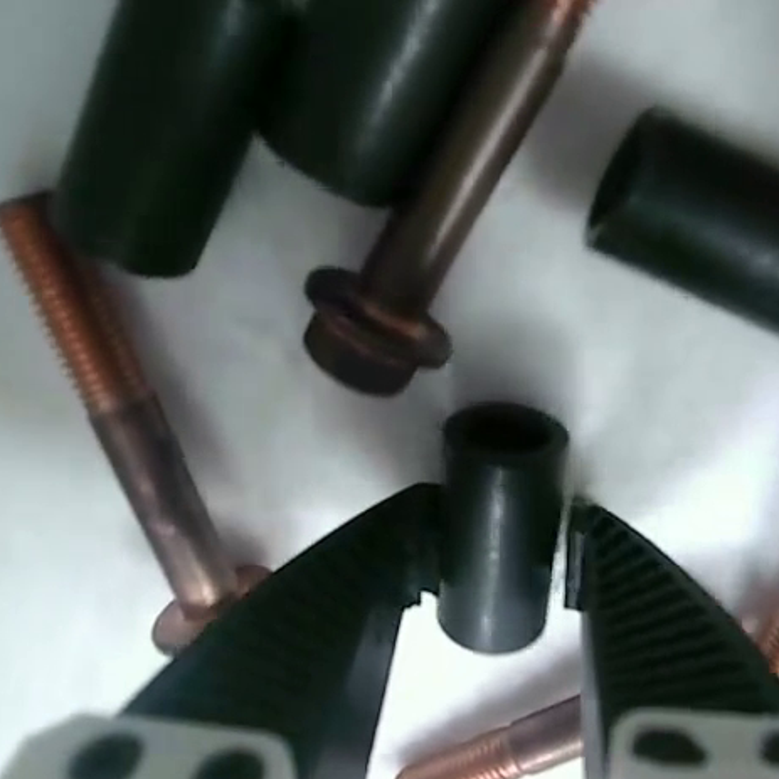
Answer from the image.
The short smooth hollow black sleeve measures 1.8 centimetres across.
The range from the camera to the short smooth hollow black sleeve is 11.5 centimetres.
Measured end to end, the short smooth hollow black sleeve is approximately 4.2 centimetres.
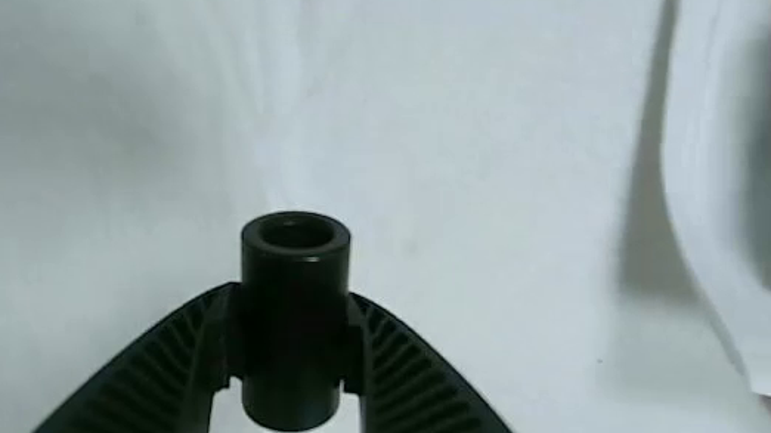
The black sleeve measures 2.5 centimetres across.
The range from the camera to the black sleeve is 12.7 centimetres.
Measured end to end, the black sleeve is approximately 4.5 centimetres.
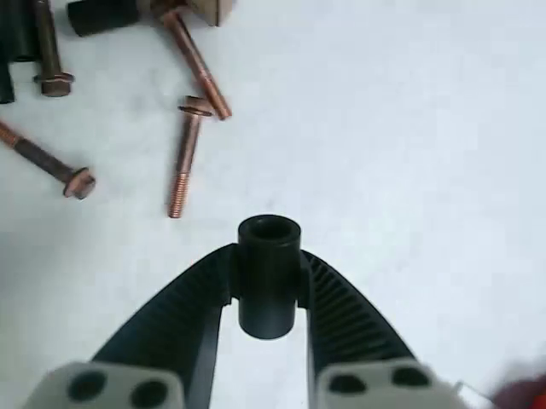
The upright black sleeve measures 2.1 centimetres across.
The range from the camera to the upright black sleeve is 12.0 centimetres.
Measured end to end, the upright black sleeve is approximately 4.3 centimetres.
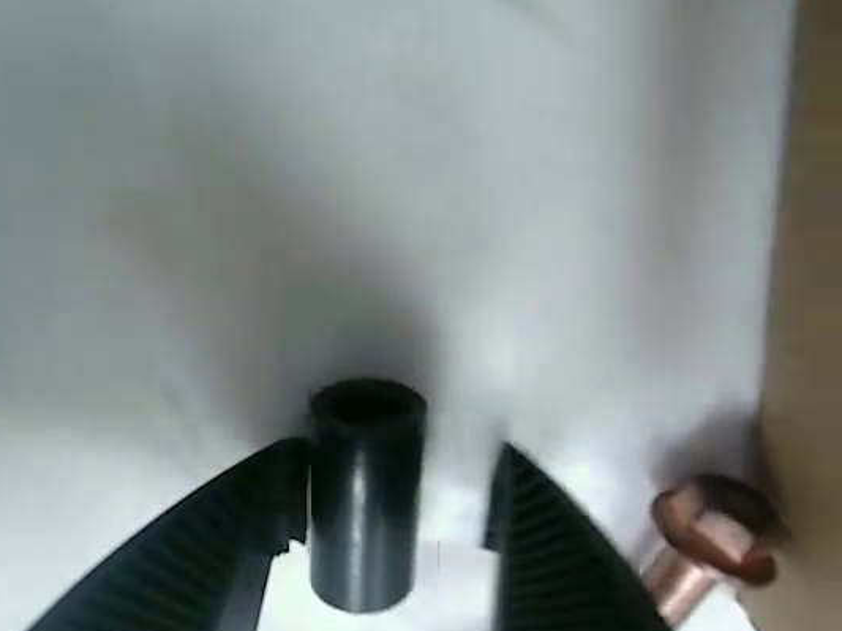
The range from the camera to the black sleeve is 11.8 centimetres.
